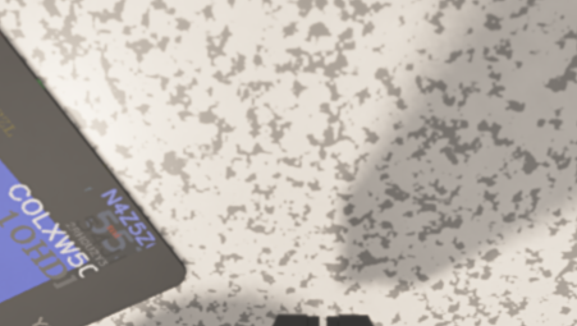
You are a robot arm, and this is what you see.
Q: What is the distance between the camera and point column 94, row 201, in inches? Leave out the unit.
A: 4.6
Q: What distance separates point column 74, row 69 from the camera, in inches? Leave out the unit.
A: 4.1
Q: How much distance separates the camera from point column 179, row 101, in inches? Leave out the unit.
A: 4.2
